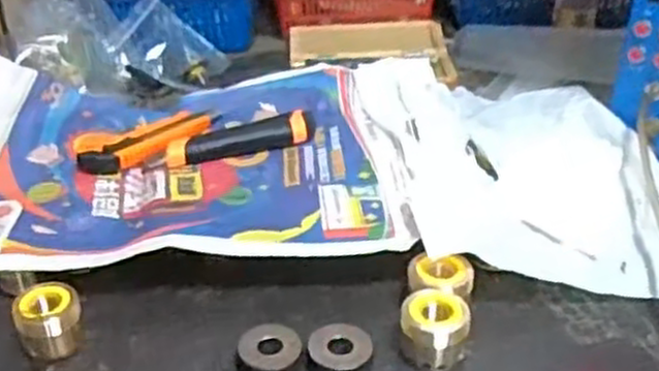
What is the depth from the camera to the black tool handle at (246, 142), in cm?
67.5
